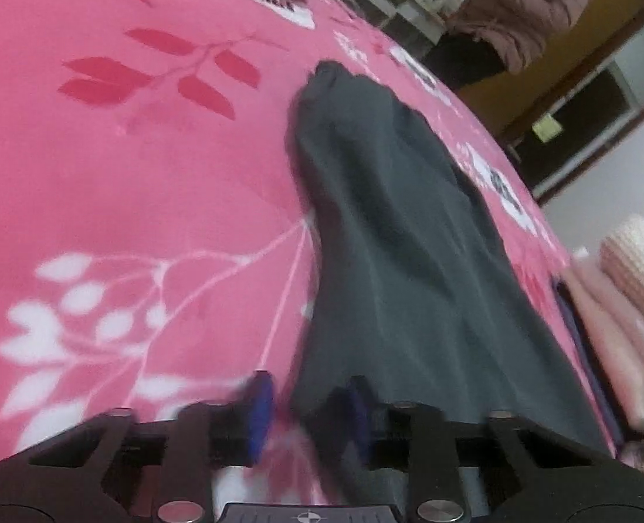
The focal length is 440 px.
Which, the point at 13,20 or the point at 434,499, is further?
the point at 13,20

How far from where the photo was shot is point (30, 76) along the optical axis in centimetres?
15.7

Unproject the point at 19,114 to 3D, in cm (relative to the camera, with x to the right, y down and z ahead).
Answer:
(-12.5, -6.3, 14.1)

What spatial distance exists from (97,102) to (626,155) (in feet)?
6.91

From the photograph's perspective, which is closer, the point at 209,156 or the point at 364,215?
the point at 209,156

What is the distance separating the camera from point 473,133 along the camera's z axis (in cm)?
96.9

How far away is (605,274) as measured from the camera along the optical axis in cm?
54.8

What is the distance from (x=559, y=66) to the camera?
2023 millimetres

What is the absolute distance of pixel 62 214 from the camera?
0.13 metres

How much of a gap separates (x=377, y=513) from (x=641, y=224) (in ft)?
2.33

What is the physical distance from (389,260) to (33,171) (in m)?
0.19

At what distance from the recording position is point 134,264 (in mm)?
143

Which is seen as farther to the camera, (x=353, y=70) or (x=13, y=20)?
(x=353, y=70)

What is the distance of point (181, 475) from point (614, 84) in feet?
10.06

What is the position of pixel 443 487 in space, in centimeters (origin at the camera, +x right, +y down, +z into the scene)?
(2.1, 3.8, 6.5)

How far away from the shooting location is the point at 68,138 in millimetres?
153

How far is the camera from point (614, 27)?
1874 millimetres
